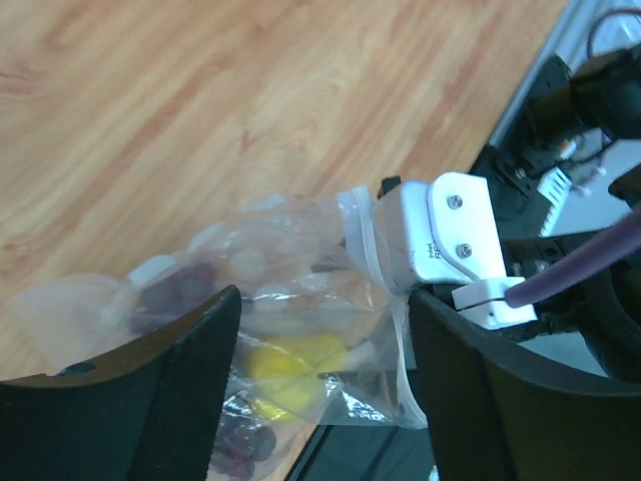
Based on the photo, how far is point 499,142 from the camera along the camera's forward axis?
455 mm

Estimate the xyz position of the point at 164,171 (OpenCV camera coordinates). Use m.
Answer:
(-0.134, -0.059, 0.320)

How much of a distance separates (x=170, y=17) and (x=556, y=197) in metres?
0.468

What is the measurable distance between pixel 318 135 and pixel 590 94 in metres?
0.267

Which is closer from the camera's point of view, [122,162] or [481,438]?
[481,438]

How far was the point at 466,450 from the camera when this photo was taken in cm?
8.1

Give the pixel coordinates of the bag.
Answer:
[301,302]

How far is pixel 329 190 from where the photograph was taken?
0.374 m

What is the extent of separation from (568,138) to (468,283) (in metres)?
0.409

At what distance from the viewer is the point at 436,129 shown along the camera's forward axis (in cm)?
42.9

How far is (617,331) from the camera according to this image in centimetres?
15.9

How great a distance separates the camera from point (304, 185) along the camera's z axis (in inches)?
14.39

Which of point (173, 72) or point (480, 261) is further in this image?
point (173, 72)

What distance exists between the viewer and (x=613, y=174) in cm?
53.2

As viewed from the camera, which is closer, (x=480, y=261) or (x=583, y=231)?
(x=480, y=261)

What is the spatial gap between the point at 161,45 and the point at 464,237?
314mm

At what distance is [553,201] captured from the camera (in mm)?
480

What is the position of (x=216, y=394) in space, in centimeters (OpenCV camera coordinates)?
(-3.1, 4.2, 10.8)
